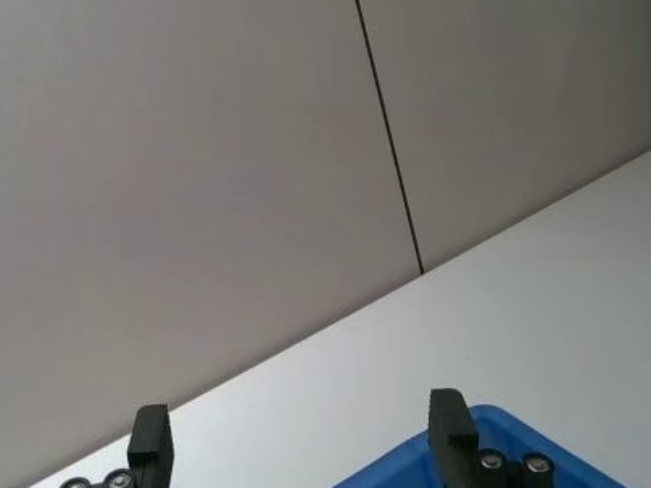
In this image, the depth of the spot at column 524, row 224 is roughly 72.4 centimetres.
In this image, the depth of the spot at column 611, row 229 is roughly 66.3 centimetres.
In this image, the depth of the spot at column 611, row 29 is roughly 75.7 centimetres.
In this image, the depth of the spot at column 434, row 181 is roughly 67.1 centimetres.
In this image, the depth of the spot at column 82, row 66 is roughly 46.5 centimetres.
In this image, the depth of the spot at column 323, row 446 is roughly 46.8 centimetres.
